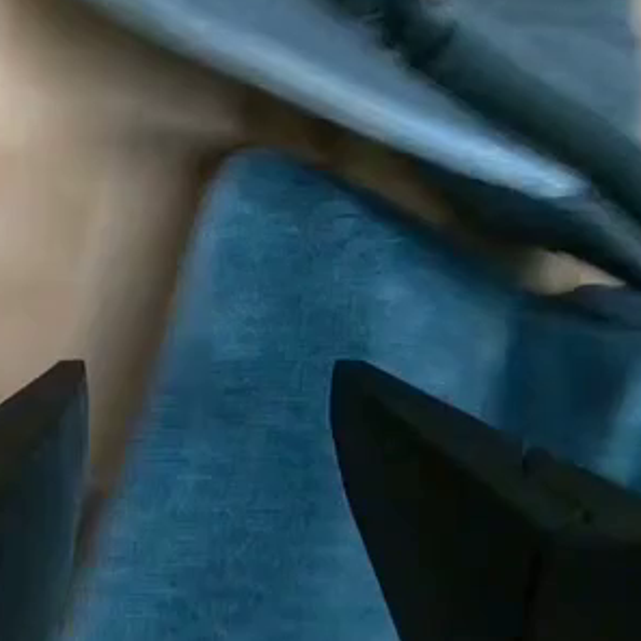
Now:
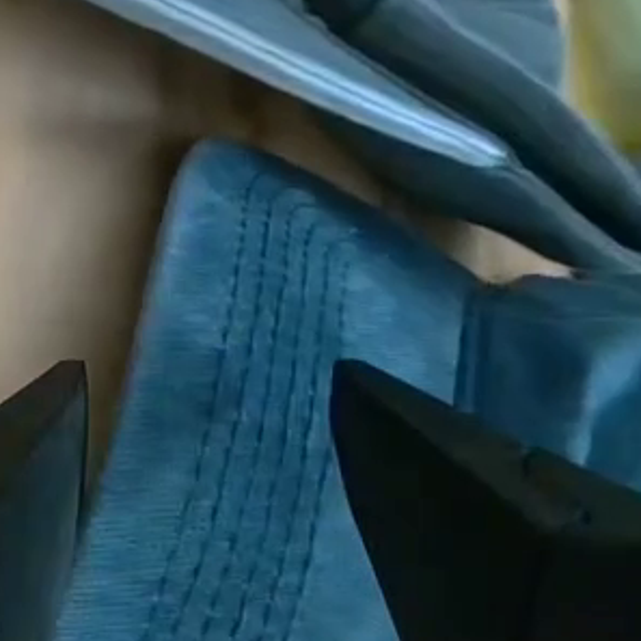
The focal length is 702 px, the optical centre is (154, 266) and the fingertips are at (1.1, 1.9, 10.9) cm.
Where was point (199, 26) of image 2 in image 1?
[271, 71]
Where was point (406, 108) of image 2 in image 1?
[475, 145]
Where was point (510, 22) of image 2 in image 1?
[588, 51]
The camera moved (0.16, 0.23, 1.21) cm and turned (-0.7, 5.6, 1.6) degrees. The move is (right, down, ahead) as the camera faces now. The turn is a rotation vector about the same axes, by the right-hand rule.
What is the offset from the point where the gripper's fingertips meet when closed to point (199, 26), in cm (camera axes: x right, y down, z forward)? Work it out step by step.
Same point in image 1: (271, 71)
Lens distortion: small
With the camera's turn undone = (271, 71) rotated by (0.7, -5.6, -1.6) degrees = (196, 62)
Parallax in y = 62 − 26 = 36 px
Pixels from centre = 62 − 266 = -204 px
Depth = (focal length × move down − pixels from centre × move ahead) / parallax = (702 × 0.23 − (-204) × 1.21) / 36 = (161.46 − (-246.84)) / 36 = 408.3 / 36 = 11.3 cm
Right of the camera = (x − centre x) × depth / focal length = (199 − 154) × 11.3 / 702 = 0.7 cm
Down from the camera = (y − centre y) × depth / focal length = (26 − 266) × 11.3 / 702 = -3.9 cm
Offset = (right, down, depth) − fingertips = (0.7, -3.9, 11.3) − (1.1, 1.9, 10.9) = (-0.4, -5.8, 0.4) cm
Is that point where the fingertips would close? no
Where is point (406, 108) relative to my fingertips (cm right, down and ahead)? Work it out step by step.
Same point in image 1: (475, 145)
Lens distortion: small
With the camera's turn undone = (475, 145) rotated by (0.7, -5.6, -1.6) degrees = (393, 133)
Parallax in y = 133 − 108 = 25 px
Pixels from centre = 133 − 266 = -133 px
Depth = (focal length × move down − pixels from centre × move ahead) / parallax = (702 × 0.23 − (-133) × 1.21) / 25 = (161.46 − (-160.93)) / 25 = 322.39 / 25 = 12.9 cm
Right of the camera = (x − centre x) × depth / focal length = (406 − 154) × 12.9 / 702 = 4.6 cm
Down from the camera = (y − centre y) × depth / focal length = (108 − 266) × 12.9 / 702 = -2.9 cm
Offset = (right, down, depth) − fingertips = (4.6, -2.9, 12.9) − (1.1, 1.9, 10.9) = (3.5, -4.8, 2.0) cm
Is that point where the fingertips would close? no
